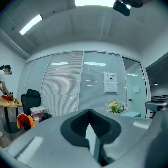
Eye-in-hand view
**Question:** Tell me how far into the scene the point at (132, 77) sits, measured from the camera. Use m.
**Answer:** approximately 1.32 m

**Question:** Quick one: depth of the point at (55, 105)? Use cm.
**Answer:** approximately 99 cm

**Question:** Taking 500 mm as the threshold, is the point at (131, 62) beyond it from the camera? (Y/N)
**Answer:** Y

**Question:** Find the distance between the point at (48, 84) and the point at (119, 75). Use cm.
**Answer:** approximately 178 cm

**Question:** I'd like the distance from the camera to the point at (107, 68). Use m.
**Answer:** approximately 1.07 m

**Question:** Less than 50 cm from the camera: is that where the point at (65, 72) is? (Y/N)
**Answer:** N

